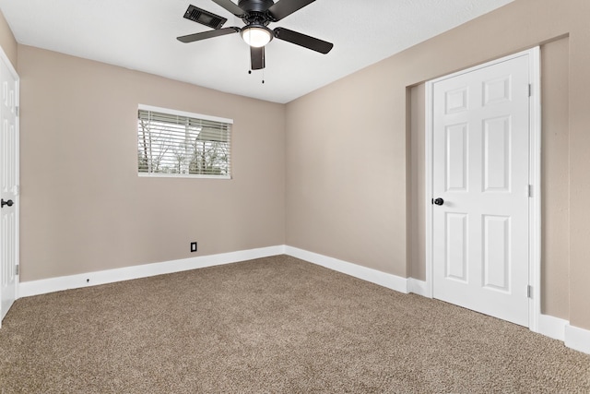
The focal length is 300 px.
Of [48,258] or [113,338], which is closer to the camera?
[113,338]

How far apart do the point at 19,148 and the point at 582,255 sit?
4.77 meters

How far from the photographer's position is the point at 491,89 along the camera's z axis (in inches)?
97.8

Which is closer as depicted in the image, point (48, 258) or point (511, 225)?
point (511, 225)

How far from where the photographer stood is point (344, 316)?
8.21 feet

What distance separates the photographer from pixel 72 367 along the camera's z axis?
175 cm

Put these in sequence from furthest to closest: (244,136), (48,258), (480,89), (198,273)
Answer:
(244,136)
(198,273)
(48,258)
(480,89)

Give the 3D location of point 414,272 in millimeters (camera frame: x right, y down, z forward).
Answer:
(1250, 791, 3102)

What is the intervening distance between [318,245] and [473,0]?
3.15 m

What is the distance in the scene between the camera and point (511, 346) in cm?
202

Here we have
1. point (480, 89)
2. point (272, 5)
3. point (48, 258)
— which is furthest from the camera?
point (48, 258)

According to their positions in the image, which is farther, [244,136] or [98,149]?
[244,136]

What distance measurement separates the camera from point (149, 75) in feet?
11.9

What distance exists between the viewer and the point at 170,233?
3.81 m

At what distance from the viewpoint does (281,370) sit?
1748mm

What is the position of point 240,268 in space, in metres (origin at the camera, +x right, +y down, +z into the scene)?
(-0.74, 0.97, 3.98)

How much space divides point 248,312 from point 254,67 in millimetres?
2162

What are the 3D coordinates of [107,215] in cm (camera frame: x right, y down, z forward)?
(-215, 21, 339)

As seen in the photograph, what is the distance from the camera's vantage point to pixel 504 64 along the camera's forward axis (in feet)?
7.86

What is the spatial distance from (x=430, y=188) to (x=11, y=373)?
339 cm

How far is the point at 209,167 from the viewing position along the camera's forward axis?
420cm

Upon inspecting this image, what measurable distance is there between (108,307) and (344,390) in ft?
7.31

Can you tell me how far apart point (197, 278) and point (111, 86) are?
244 cm
